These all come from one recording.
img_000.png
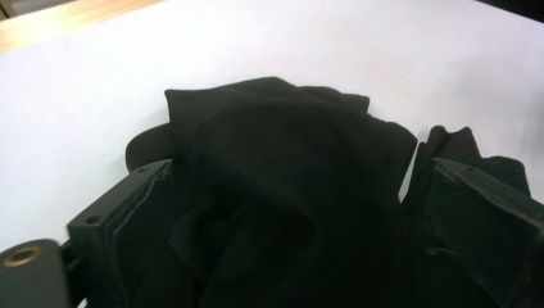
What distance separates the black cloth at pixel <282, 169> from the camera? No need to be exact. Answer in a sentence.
The photo places the black cloth at pixel <282, 169> at a depth of 159 mm.

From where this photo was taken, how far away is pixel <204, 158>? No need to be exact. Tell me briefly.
From the lens, pixel <204, 158> is about 152 mm away.

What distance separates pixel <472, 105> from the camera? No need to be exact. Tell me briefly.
The z-distance from the camera to pixel <472, 105> is 247 mm.

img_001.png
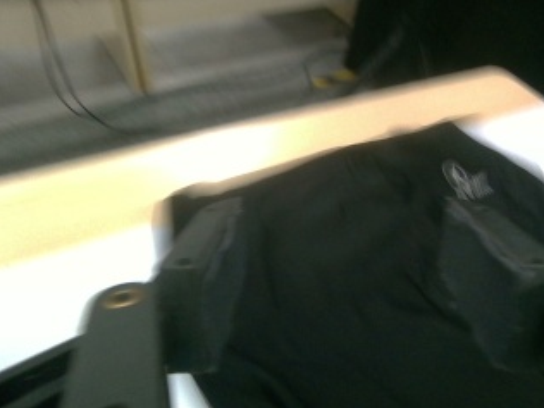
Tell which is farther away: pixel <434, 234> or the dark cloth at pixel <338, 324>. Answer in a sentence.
Comparing how far pixel <434, 234> and the dark cloth at pixel <338, 324> are from the camera, the farther is pixel <434, 234>.

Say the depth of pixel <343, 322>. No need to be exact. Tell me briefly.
Pixel <343, 322> sits 231 mm from the camera.

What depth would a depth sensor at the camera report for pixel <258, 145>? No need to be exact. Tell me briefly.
The camera sees pixel <258, 145> at a depth of 356 mm.

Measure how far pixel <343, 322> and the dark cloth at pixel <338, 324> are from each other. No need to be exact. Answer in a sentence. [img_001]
Between pixel <343, 322> and the dark cloth at pixel <338, 324>, the distance is 4 mm.

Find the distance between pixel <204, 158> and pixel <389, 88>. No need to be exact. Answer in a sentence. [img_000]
Measured in 3D, the distance from pixel <204, 158> to pixel <389, 88> is 186 mm.

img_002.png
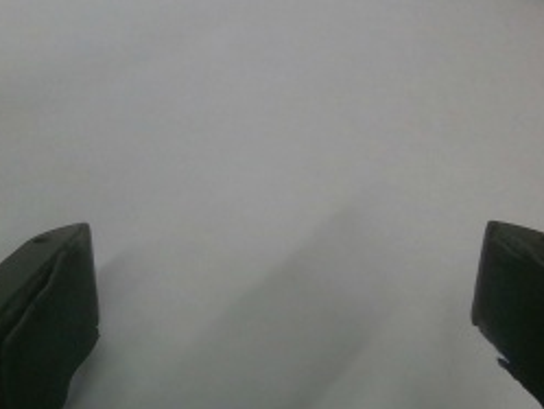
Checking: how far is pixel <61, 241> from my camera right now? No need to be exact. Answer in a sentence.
Relative to the camera, pixel <61, 241> sits at a depth of 78 mm.

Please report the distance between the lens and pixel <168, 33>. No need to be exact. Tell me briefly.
The camera sees pixel <168, 33> at a depth of 148 mm.

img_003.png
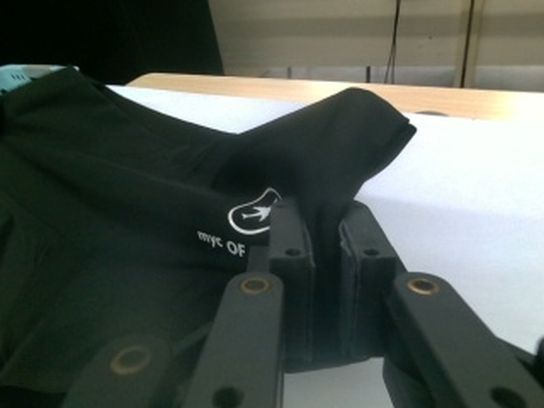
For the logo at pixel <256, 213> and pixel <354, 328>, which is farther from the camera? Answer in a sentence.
Of the logo at pixel <256, 213> and pixel <354, 328>, the one farther from the camera is the logo at pixel <256, 213>.

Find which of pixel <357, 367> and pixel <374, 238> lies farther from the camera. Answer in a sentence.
Comparing pixel <357, 367> with pixel <374, 238>, the object at greater depth is pixel <357, 367>.

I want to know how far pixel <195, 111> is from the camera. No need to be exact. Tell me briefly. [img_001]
In camera coordinates, pixel <195, 111> has a depth of 1374 mm.

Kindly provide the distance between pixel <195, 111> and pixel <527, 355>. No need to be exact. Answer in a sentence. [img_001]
Measured in 3D, the distance from pixel <195, 111> to pixel <527, 355> is 1394 mm.

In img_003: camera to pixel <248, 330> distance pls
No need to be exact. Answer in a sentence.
Relative to the camera, pixel <248, 330> sits at a depth of 60 mm.

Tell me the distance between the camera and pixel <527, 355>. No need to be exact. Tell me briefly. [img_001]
In camera coordinates, pixel <527, 355> has a depth of 67 mm.

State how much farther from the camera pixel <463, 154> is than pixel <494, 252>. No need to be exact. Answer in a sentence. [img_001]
With pixel <494, 252> set to zero depth, pixel <463, 154> sits at 262 mm.

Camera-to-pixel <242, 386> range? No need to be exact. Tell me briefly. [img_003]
Pixel <242, 386> has a depth from the camera of 49 mm.

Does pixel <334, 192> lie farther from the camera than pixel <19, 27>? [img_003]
No.

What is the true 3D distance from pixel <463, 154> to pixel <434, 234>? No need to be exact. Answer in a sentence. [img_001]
Taking depth into account, pixel <463, 154> and pixel <434, 234> are 112 mm apart.

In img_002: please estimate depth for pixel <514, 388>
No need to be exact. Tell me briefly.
The camera sees pixel <514, 388> at a depth of 122 mm.

